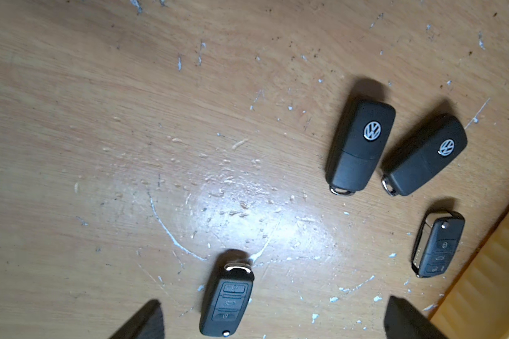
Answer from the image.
The gap between the jaw tips and the black key @ 226,303 is about 13.1 cm.
